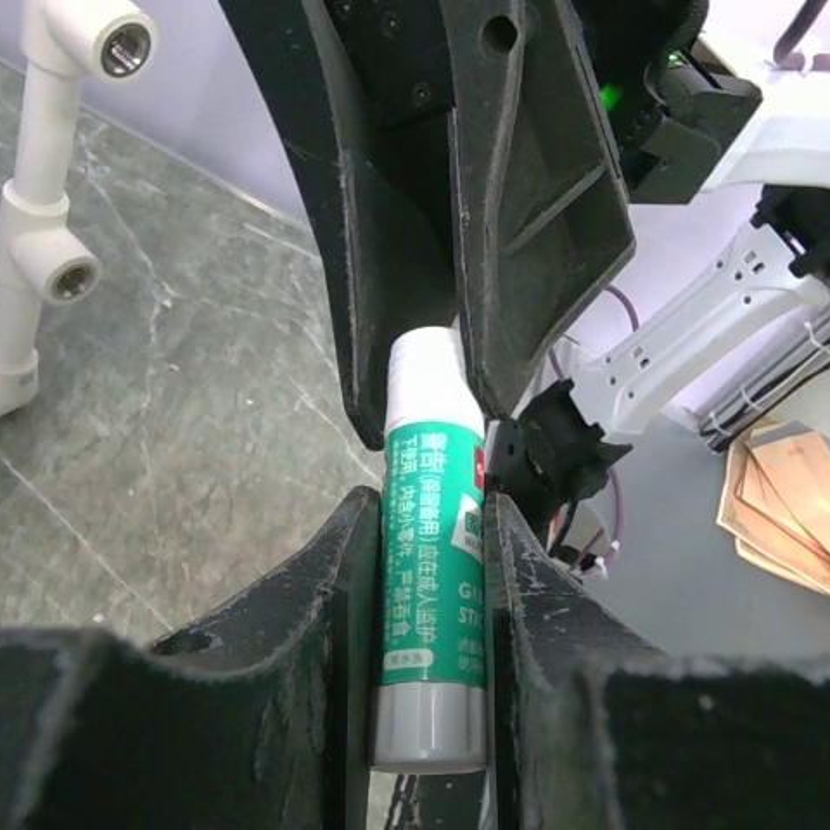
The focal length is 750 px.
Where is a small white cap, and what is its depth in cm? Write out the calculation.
Position in the image: (427, 713)
Opposite edges: (429, 682), (429, 773)
Apparent size = 773 - 682 = 91 px
Physical size ≈ 1.3 cm
Distance from the camera = focal length * physical size / apparent size = 750 * 1.3 / 91 = 10.7 cm
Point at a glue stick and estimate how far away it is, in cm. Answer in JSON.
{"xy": [433, 661], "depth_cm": 11.6}
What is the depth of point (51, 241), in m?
0.424
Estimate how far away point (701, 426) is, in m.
0.953
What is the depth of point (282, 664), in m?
0.067
